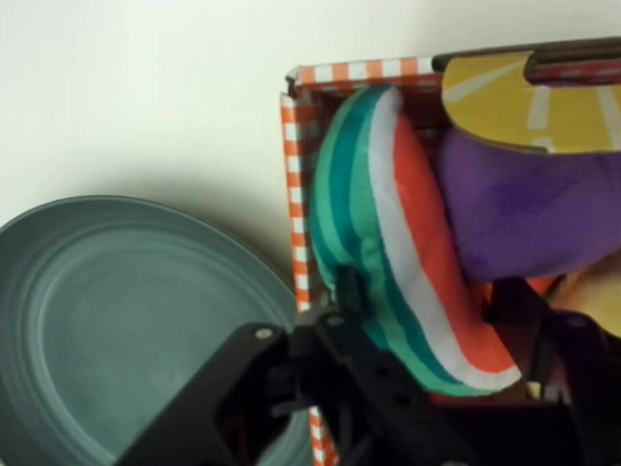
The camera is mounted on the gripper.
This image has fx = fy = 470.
Prompt: what depth is the melon at pixel <372, 213> at
Response: 5.3 inches

Prompt: Give the depth of the spot at pixel <524, 303> relative to the camera.
Response: 5.4 inches

Prompt: In terms of distance to the camera, which is greater: the spot at pixel <500, 348> or the spot at pixel <370, 59>?
Response: The spot at pixel <370, 59>

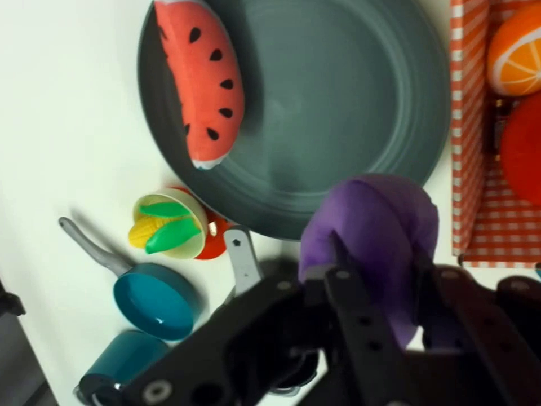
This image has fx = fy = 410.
Prompt: what depth is the grey plate at pixel <320, 102> at
Response: 13.6 inches

Prompt: Give the depth of the melon at pixel <208, 85> relative to the camera.
Response: 12.3 inches

Prompt: In terms of distance to the camera, which is greater: the spot at pixel <376, 322> or the spot at pixel <22, 144>?
Response: The spot at pixel <22, 144>

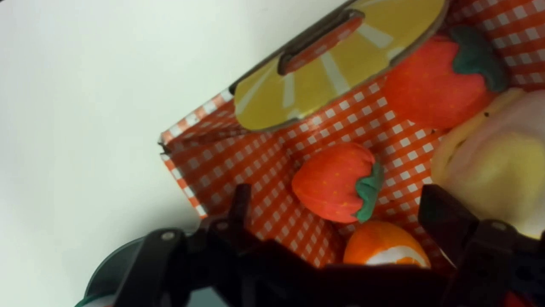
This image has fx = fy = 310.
Prompt: what depth is the pale yellow toy at pixel <490, 175> at
Response: 5.1 inches

Prompt: Give the depth of the spot at pixel <127, 257> relative to the camera.
Response: 10.9 inches

Prompt: In terms of distance to the camera, which is greater: the spot at pixel <520, 113> or the orange at pixel <383, 243>?
Response: The orange at pixel <383, 243>

